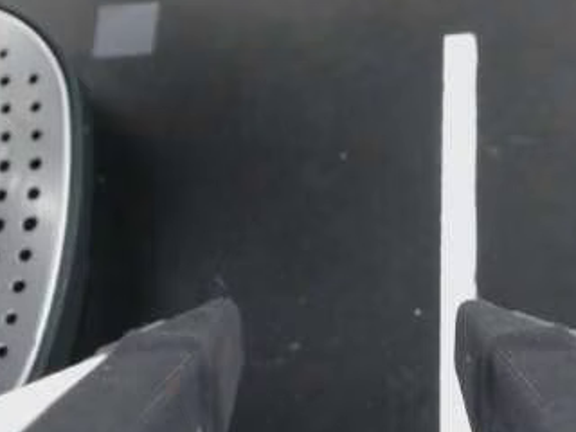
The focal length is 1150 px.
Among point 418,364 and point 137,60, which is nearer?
point 418,364

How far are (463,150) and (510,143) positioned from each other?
1.3cm

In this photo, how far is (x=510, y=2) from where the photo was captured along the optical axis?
1.126ft

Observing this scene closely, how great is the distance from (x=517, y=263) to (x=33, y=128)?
140 mm

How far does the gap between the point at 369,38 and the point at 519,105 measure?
5.1 cm

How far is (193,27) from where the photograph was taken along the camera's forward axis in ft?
1.198

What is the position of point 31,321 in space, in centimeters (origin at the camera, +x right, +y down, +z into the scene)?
(-6.7, 2.8, 30.4)

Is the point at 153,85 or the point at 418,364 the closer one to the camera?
the point at 418,364

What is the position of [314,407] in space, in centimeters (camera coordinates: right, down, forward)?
(0.7, 5.2, 30.9)

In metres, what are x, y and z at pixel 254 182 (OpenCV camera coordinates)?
(-0.010, -0.010, 0.339)

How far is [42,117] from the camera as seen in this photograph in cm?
32.8

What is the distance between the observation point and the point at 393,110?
1.110 ft

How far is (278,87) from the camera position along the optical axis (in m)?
0.350

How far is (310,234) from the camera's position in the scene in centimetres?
32.9

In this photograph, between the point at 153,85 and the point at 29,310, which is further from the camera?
the point at 153,85

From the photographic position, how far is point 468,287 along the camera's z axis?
1.023ft

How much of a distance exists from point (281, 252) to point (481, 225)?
0.057m

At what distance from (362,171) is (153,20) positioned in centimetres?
8.8

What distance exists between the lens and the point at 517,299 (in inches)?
12.11

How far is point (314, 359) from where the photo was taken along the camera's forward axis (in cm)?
31.4

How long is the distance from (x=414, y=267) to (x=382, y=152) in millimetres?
37
